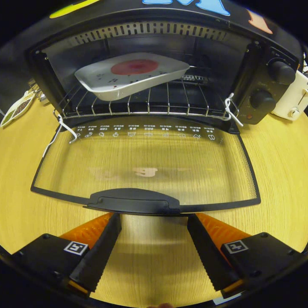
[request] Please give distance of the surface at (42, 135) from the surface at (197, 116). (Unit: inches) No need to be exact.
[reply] Around 11 in.
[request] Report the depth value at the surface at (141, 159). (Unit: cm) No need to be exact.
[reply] It's roughly 17 cm from the lens.
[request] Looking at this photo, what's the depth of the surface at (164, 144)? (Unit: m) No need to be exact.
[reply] That's 0.19 m.
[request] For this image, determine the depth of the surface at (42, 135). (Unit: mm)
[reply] The camera is 205 mm from the surface at (42, 135).
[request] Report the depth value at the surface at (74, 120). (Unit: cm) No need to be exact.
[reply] It's 20 cm away.
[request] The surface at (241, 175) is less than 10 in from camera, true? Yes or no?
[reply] yes
